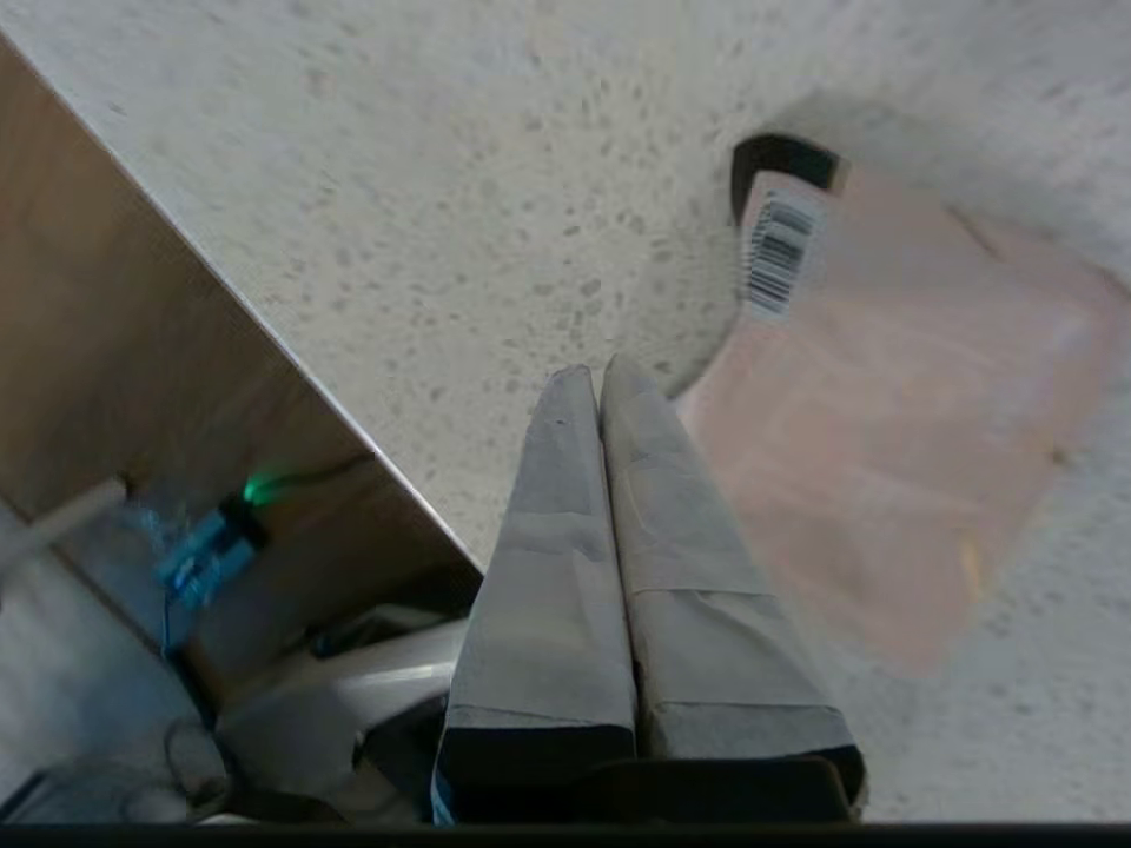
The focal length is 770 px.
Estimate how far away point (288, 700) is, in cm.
100.8
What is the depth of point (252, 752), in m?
1.08
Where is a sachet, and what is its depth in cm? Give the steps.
Location: (903, 399)
Opposite edges: (730, 328), (1045, 489)
Size in pixels = sqrt((1045 - 730)^2 + (489 - 328)^2) = 354 px
Actual size: about 8.4 cm
Depth = focal length * actual size / size in pixels = 770 * 8.4 / 354 = 18.3 cm
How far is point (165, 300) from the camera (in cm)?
109.0
